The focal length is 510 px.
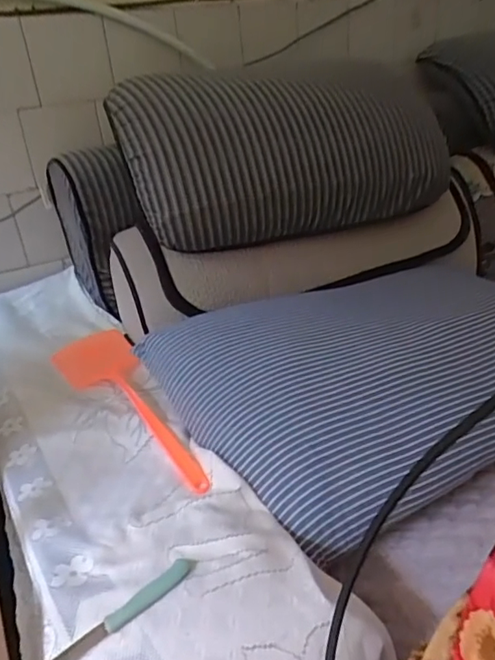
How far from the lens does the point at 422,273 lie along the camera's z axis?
3.361ft

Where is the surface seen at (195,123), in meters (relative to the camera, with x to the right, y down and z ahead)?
(-0.075, -0.295, 0.729)

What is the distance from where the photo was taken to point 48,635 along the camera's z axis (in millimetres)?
424

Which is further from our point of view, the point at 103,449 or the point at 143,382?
the point at 143,382

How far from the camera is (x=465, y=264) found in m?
1.076

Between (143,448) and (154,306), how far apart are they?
0.811 feet

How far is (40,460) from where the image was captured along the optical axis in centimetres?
65.8

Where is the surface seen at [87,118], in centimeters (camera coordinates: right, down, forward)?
(-29.5, -39.0, 94.3)

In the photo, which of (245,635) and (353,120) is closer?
(245,635)

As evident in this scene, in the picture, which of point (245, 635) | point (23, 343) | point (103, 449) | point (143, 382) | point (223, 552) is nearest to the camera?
point (245, 635)

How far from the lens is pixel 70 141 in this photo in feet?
3.203

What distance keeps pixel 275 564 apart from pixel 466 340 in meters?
0.663

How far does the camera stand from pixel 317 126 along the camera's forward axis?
789mm

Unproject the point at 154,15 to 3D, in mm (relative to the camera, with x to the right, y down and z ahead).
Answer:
(-150, -508, 826)

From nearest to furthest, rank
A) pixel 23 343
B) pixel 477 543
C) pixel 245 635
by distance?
pixel 245 635, pixel 477 543, pixel 23 343

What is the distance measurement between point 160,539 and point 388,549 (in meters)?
0.272

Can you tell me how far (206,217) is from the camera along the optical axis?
78.3 centimetres

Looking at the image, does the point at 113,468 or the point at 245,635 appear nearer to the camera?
the point at 245,635

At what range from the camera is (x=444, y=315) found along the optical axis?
102.4 cm

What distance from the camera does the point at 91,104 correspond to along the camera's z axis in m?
0.927

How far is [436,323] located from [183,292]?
1.575 feet

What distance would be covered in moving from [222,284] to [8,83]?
0.521 metres

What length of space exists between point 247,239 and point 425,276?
402 mm
